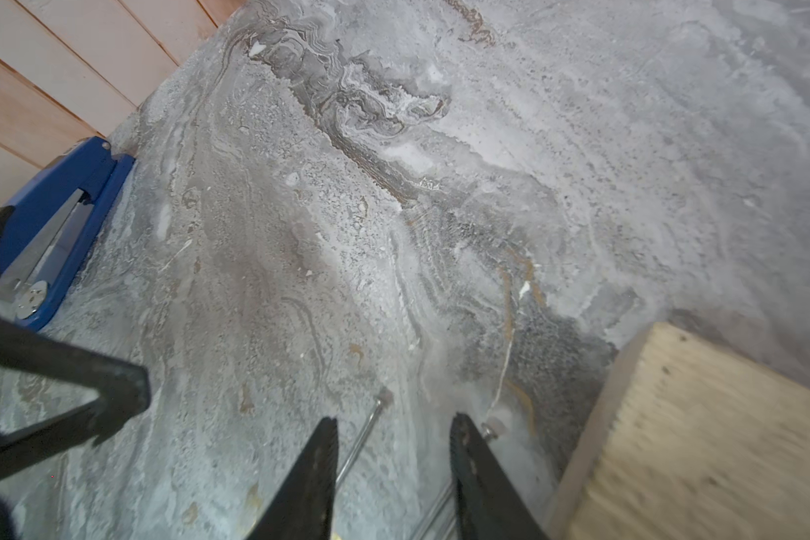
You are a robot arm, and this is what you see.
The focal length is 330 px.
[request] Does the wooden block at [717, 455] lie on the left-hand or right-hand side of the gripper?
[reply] right
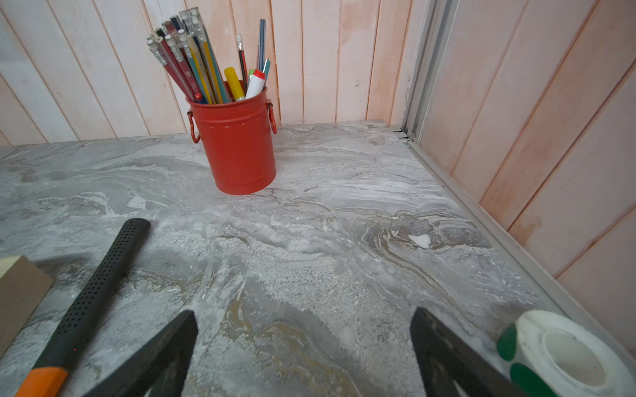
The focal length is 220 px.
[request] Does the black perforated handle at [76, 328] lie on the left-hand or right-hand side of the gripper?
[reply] left
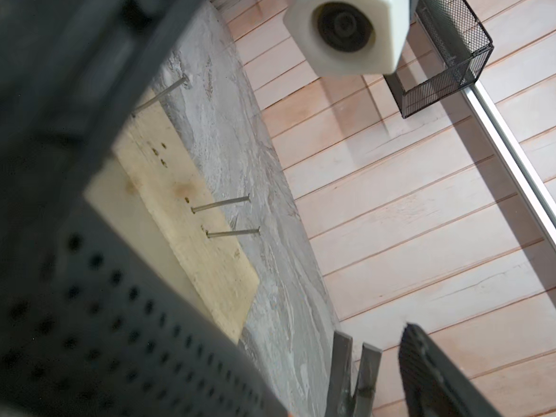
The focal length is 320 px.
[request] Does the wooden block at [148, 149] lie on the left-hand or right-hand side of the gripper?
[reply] left
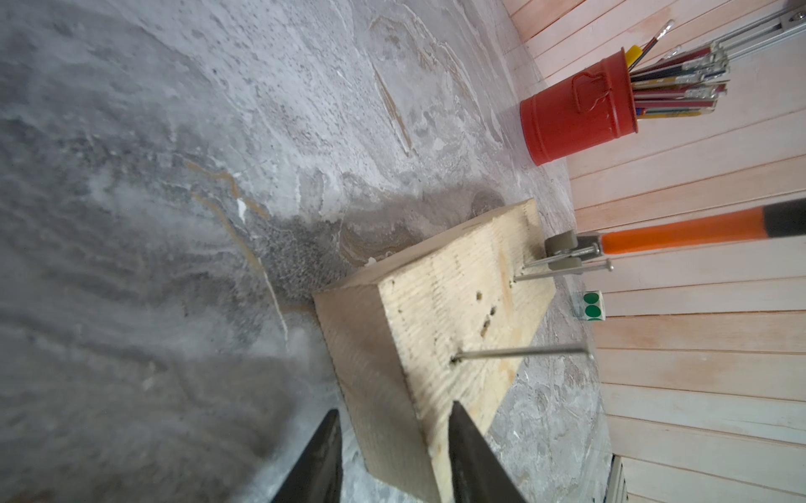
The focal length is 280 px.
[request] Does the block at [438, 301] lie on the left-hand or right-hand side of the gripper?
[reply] right
